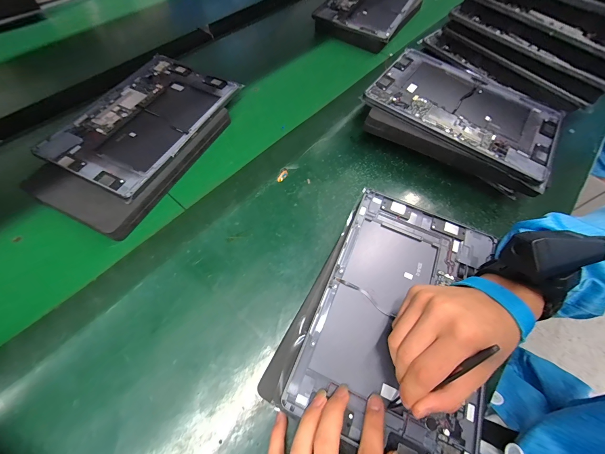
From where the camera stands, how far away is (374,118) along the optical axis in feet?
1.184

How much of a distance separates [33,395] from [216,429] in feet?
0.554

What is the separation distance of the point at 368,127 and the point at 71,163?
39.9 centimetres

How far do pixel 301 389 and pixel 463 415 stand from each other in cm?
14.5

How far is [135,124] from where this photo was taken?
38.2cm

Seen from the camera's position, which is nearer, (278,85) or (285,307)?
(285,307)

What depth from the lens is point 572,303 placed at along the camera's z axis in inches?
9.14

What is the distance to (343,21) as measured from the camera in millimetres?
531

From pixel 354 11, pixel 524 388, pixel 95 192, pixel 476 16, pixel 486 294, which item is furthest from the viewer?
pixel 354 11

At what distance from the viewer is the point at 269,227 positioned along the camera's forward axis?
13.01 inches

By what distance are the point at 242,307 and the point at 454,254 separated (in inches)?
9.81

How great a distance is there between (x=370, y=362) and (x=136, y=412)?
0.725ft

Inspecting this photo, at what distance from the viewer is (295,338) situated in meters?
0.254

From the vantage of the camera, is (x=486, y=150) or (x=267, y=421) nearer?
(x=267, y=421)

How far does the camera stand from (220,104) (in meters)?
0.403

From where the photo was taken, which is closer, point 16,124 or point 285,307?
point 285,307

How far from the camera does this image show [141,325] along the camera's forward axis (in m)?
0.268

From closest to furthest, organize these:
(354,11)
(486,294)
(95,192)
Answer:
(486,294) → (95,192) → (354,11)

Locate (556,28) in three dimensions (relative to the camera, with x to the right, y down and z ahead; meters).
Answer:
(0.346, -0.270, 0.355)

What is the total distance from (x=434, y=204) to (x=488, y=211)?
0.075m

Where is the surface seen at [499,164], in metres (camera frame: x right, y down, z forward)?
(0.251, -0.079, 0.331)

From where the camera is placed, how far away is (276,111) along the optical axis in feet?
1.469

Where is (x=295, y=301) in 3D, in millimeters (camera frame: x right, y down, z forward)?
(-7, 84, 293)
